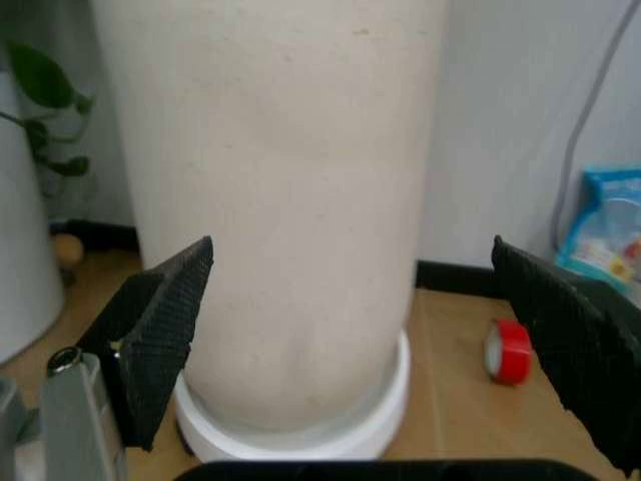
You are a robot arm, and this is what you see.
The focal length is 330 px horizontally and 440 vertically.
Is the surface at (132, 111) less than 20 centimetres out from the lens? Return JSON.
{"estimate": false}
Tell me if the surface at (571, 261) is beyond 40 centimetres from the camera. Return JSON.
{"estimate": true}
Guess how far the surface at (196, 77) is from the lens. (Unit: cm) No need to be exact. Return JSON.
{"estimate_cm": 26}
Estimate depth: the surface at (504, 202). (Unit: cm) No need to be exact. Return JSON.
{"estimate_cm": 76}
Please give distance of the surface at (256, 253) from the surface at (571, 261). (Unit: cm) No need to be exact. Return JSON.
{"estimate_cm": 67}
Tell me how far into the scene the surface at (182, 265) sits, measured from the camera. (Unit: cm) No need to be exact. Return JSON.
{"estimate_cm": 10}
What's the distance to the surface at (70, 231) from the camera position? (Unit: cm) No need to be exact. Return JSON.
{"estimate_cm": 99}
What's the depth of the surface at (256, 253) in this frame? (Unit: cm) No need to be exact. Return JSON.
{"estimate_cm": 30}
